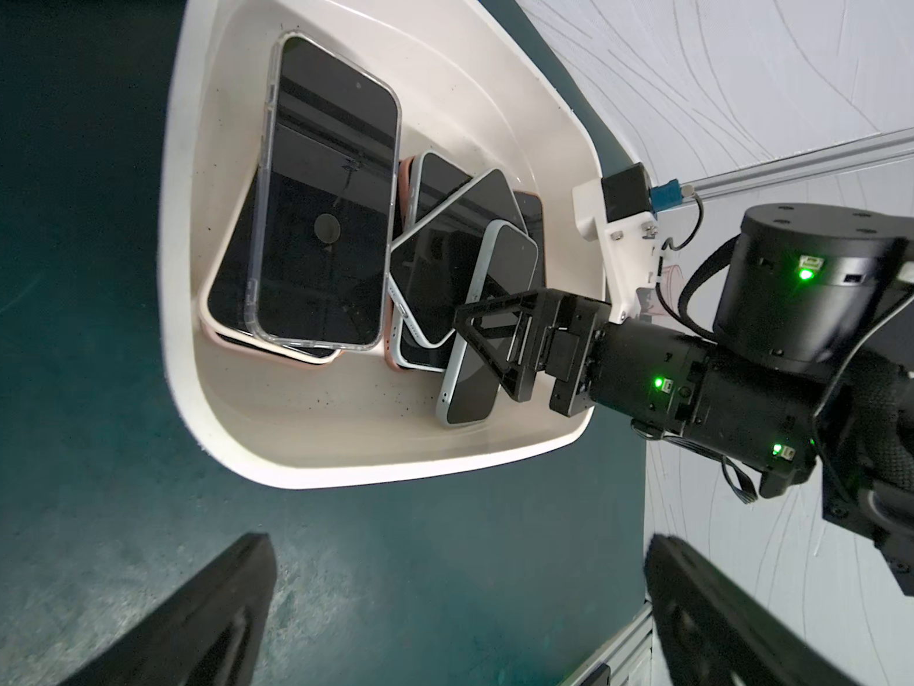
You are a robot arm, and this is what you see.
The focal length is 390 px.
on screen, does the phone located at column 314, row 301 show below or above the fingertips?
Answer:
above
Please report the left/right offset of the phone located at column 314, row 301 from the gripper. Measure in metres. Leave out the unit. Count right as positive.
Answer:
-0.080
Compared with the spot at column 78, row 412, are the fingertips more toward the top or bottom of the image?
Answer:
bottom
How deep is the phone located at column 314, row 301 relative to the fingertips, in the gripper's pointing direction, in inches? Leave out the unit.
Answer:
5.4
